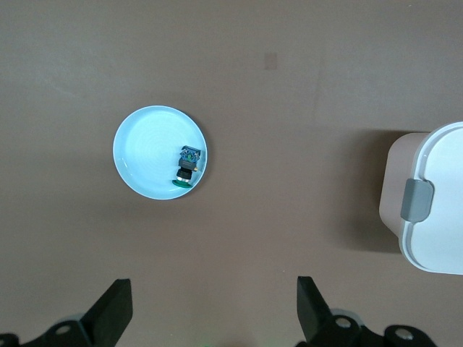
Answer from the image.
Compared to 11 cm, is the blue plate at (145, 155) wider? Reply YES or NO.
YES
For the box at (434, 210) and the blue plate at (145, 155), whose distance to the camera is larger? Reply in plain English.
The more distant is the blue plate.
